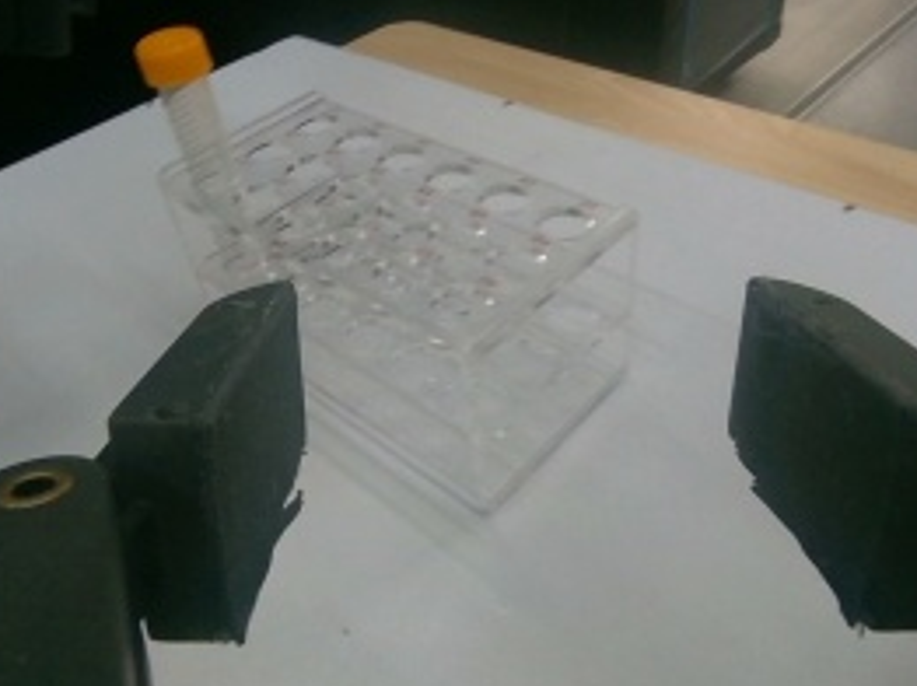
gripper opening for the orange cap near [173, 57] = 2.0 centimetres
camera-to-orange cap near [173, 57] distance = 23.4 centimetres
